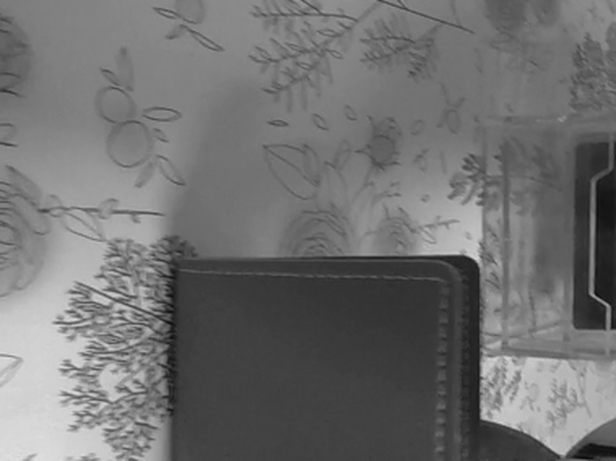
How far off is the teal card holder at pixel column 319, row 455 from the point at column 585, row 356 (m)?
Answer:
About 0.185 meters
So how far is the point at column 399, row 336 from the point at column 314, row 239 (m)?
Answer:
About 0.078 meters
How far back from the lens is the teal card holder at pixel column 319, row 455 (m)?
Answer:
About 0.142 meters
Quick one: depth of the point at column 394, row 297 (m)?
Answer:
About 0.134 meters
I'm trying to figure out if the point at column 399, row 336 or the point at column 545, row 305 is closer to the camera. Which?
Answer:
The point at column 399, row 336
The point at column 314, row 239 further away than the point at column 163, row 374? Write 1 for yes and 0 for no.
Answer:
1
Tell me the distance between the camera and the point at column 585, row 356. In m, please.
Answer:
About 0.284 meters
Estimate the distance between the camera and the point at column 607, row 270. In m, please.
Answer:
About 0.296 meters
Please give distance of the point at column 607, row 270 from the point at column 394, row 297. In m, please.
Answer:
About 0.199 meters
